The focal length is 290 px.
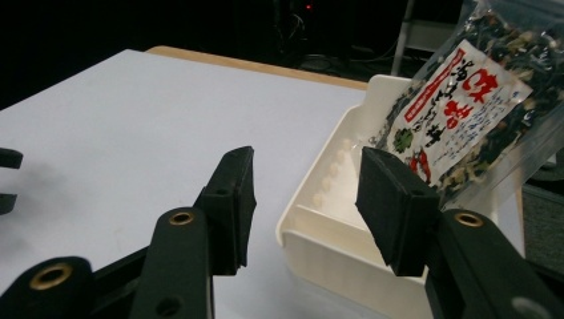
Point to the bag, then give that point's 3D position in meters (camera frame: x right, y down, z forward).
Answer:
(458, 112), at (0.142, -0.038, 0.230)

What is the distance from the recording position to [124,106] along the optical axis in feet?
1.637

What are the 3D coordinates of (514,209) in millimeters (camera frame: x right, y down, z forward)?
(244, 53, 301)

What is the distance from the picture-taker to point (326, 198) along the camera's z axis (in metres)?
0.321

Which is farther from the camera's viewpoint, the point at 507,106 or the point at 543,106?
the point at 507,106

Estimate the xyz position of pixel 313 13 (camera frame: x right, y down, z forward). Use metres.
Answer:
(0.204, -0.933, 1.847)

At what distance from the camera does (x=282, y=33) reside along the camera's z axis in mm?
1781

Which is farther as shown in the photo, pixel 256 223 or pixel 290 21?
pixel 290 21

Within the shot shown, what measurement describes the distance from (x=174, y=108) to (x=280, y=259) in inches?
12.91

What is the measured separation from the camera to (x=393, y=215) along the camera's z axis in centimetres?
7.7

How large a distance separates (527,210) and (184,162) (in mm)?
1195

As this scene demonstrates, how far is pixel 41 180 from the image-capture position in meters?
0.381

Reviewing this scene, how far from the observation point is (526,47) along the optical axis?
0.638 ft

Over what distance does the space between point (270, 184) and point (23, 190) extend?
1.047ft

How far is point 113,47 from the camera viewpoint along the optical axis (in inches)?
47.23

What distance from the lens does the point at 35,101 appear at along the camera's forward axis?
1.746ft

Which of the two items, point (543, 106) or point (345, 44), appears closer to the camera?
point (543, 106)

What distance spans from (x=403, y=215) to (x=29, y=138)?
570mm
